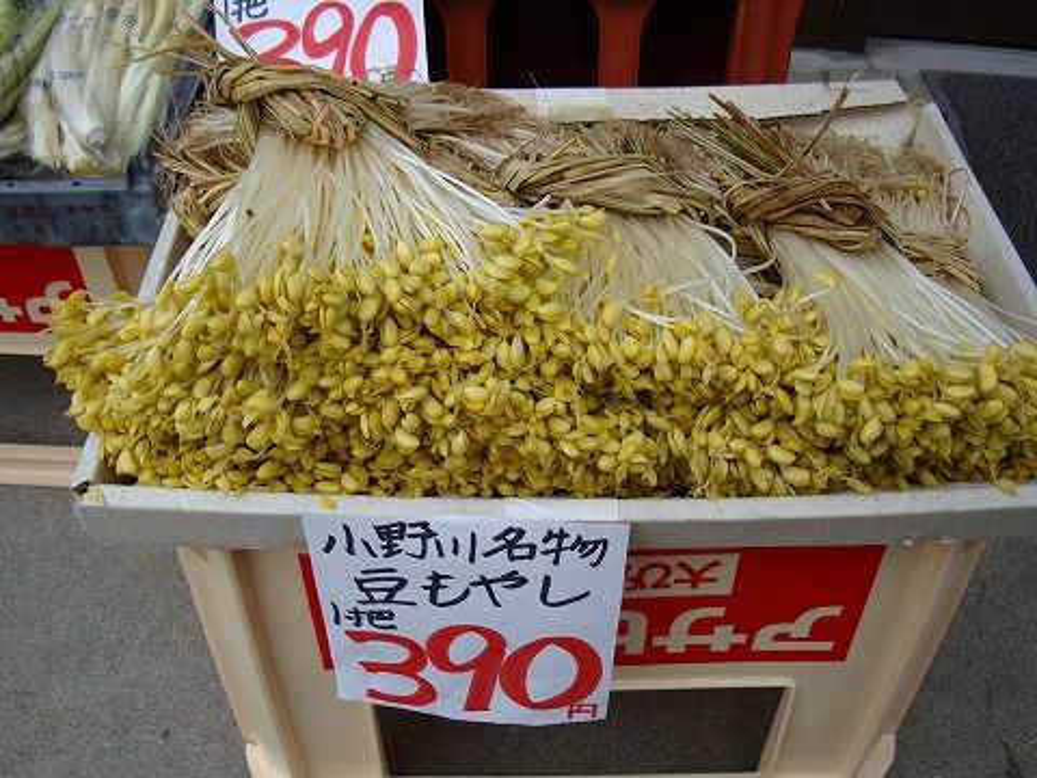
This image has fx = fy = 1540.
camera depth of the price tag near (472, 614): 91.9 cm
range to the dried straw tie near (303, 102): 91.0 cm
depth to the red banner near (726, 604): 95.7 cm
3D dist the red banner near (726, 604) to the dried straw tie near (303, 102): 39.8 cm
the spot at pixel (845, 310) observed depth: 90.0 cm
